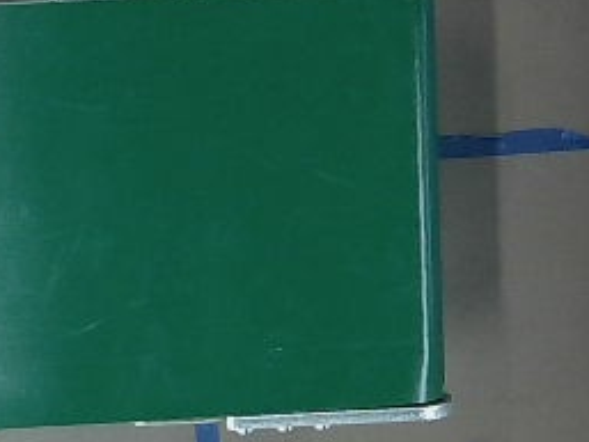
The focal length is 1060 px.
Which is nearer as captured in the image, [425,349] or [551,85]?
[425,349]

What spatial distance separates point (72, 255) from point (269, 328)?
7.4 cm

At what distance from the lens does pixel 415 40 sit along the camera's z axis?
1.197 ft

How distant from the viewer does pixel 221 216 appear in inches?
14.54

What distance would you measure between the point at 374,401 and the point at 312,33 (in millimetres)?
131

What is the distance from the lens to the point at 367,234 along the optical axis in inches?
14.69

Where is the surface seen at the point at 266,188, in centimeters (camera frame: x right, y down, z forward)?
(-1.0, -1.1, 36.9)

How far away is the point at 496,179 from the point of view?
0.444 m

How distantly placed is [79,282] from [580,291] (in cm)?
21.4

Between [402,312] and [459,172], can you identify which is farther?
[459,172]

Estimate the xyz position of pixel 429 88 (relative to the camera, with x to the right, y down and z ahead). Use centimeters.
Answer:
(4.6, -4.6, 37.0)

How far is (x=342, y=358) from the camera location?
376 mm

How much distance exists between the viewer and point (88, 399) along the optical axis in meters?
0.372

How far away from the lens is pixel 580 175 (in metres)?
0.446

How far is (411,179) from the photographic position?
37.2 centimetres

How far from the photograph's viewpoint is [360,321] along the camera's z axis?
1.233 feet

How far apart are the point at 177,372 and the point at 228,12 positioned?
0.126 metres

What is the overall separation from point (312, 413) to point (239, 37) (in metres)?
0.134

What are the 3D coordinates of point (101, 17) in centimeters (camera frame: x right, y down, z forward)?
(-6.5, -6.9, 35.8)

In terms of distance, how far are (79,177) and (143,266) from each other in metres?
0.038
